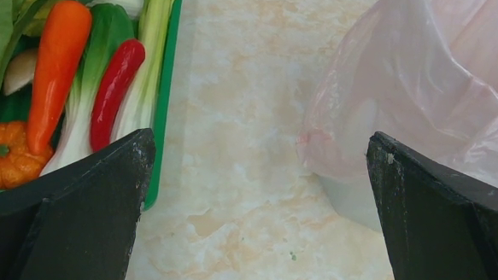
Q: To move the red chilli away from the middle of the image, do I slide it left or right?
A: Left.
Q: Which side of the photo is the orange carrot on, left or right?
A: Left.
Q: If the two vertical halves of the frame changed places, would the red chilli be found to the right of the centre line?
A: Yes.
